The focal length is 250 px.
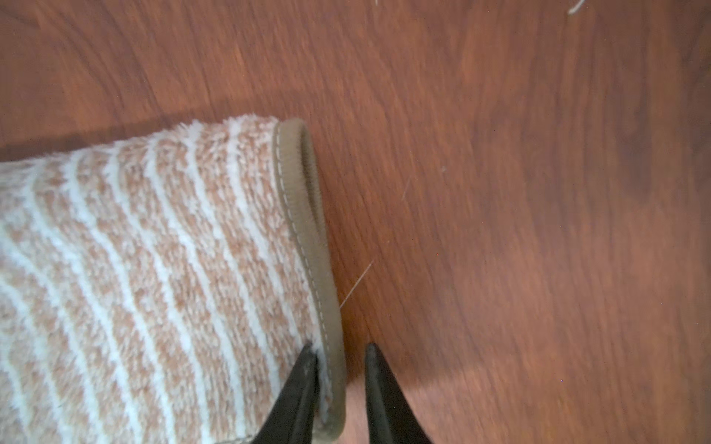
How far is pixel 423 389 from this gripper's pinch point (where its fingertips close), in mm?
38

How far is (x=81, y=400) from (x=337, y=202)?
0.111 meters

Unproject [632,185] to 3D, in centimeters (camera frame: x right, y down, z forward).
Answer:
(11.5, -1.2, 10.0)

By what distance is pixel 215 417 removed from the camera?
0.090 metres

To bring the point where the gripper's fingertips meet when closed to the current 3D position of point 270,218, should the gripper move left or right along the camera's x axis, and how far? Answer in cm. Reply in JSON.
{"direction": "left", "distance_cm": 2.5}

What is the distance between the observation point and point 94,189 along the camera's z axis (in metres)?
0.079

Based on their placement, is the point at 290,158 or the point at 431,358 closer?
the point at 290,158

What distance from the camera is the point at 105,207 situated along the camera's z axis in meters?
0.079

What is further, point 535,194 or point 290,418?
point 535,194

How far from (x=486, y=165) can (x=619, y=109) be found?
5.5cm

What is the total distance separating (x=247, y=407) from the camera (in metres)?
0.091

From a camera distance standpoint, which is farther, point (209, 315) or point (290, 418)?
point (209, 315)

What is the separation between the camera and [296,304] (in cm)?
8.6

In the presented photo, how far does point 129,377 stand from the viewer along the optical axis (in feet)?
0.282

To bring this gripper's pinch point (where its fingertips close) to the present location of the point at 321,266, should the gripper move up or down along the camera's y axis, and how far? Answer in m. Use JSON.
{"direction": "up", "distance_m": 0.035}

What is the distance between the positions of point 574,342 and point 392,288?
80 mm

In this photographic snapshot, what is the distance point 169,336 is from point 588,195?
16.5 cm

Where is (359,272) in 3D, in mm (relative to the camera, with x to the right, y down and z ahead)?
(6, 20, 101)

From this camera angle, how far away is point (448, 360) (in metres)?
0.105

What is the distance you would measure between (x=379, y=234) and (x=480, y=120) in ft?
0.186

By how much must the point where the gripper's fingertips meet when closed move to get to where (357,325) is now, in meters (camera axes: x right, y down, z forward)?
(0.005, -0.010, 0.007)

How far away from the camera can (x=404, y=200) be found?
0.098 meters

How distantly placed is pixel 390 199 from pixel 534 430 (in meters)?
0.114

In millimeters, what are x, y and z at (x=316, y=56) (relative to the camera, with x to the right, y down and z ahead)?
(-11, -57, 93)

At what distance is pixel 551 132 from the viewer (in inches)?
3.82
